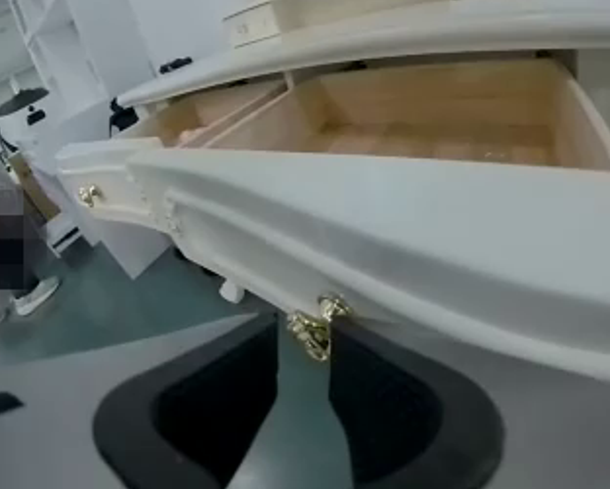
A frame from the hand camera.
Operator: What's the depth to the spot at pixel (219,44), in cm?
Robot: Roughly 79cm from the viewpoint.
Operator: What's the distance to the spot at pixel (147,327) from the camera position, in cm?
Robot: That's 112cm.
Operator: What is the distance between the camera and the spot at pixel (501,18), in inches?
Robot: Roughly 6in from the viewpoint.
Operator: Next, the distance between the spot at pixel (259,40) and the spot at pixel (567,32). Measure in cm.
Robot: I'd say 65cm.
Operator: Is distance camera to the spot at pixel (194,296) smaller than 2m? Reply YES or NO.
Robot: YES.
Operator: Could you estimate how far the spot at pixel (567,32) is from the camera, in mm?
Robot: Its depth is about 136mm.
